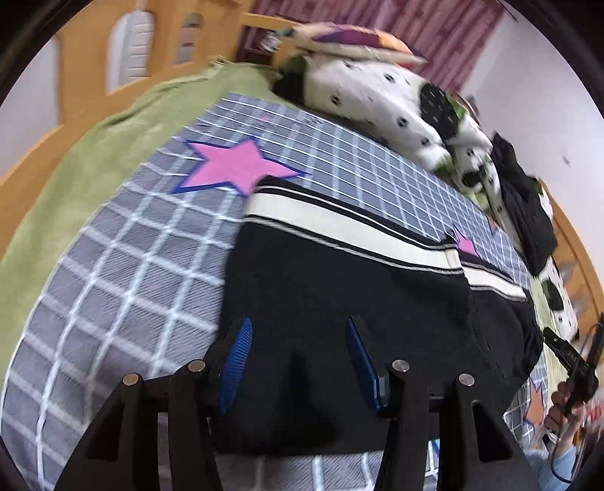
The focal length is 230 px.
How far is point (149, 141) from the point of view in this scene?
0.813ft

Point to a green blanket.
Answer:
(87, 158)

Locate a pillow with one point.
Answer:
(350, 42)

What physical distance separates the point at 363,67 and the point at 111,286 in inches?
24.73

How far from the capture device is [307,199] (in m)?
0.236

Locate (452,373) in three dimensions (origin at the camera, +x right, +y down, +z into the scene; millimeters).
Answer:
(163, 118, 186)

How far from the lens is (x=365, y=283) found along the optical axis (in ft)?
0.714

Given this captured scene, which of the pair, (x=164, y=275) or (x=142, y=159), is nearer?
(x=164, y=275)

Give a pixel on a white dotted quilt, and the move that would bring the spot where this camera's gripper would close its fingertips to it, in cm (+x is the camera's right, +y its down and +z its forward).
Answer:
(378, 98), offset (18.2, -41.0, 28.2)

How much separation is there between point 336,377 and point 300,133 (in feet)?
1.324

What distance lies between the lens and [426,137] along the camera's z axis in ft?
1.513

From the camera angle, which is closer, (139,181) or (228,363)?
(228,363)

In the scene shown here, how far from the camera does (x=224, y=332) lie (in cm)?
15.9

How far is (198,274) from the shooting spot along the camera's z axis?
7.02 inches

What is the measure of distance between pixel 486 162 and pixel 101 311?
99.7 cm

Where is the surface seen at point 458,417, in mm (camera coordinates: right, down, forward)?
(51, 49, 48)

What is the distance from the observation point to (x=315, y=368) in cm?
15.9

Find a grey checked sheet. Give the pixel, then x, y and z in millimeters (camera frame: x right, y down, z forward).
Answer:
(124, 272), at (-141, 8, 150)

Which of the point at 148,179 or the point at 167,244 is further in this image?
the point at 148,179

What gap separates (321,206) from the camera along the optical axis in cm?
23.8

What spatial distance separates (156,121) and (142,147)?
86 millimetres
